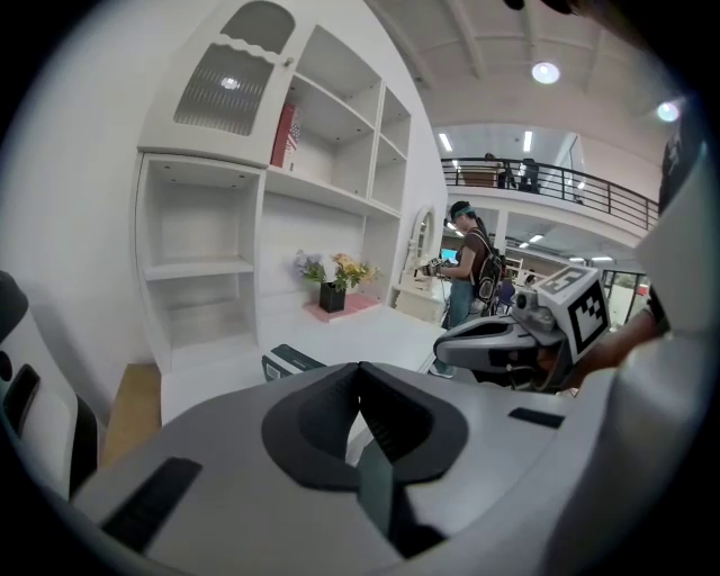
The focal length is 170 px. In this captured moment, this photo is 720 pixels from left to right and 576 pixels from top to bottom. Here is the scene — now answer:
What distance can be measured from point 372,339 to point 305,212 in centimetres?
62.1

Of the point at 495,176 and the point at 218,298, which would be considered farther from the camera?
the point at 495,176

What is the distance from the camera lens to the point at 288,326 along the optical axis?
2.046 feet

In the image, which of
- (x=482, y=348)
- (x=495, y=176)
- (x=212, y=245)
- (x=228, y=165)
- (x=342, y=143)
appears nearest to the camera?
(x=482, y=348)

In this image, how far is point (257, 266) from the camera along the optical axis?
0.41 metres

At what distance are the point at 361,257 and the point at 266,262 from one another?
59.1 centimetres

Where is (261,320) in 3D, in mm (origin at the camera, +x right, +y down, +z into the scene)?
(-395, 144, 631)

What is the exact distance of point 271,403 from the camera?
0.06 m

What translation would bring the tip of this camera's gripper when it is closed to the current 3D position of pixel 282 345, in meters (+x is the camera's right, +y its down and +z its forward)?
(-0.191, 0.095, 0.269)

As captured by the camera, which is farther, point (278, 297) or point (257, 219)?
point (278, 297)

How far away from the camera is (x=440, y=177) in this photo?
1.88 m

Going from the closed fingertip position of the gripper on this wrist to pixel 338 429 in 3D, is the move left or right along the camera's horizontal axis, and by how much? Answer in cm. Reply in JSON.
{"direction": "left", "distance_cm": 1.9}

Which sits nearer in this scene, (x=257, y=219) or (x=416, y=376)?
(x=416, y=376)

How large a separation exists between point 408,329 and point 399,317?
11.1cm

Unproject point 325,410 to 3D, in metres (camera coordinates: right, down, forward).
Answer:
(-0.015, 0.059, 0.068)

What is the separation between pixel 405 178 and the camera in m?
0.80

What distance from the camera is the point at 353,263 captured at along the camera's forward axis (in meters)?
0.65

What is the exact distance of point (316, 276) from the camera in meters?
0.72

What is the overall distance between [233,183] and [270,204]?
0.648 ft

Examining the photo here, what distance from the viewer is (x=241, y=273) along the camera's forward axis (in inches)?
20.29

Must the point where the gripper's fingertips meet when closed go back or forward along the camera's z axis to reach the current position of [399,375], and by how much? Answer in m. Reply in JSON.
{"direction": "back", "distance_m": 0.026}

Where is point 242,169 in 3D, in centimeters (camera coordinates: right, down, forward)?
(-27.0, -27.0, 30.4)

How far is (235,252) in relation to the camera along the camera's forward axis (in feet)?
1.76

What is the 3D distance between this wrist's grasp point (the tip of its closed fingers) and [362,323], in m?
0.65

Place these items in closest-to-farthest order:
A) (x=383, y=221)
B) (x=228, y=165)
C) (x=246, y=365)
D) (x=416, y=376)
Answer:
(x=416, y=376), (x=228, y=165), (x=246, y=365), (x=383, y=221)

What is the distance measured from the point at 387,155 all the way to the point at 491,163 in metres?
4.54

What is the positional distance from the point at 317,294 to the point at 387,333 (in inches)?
16.59
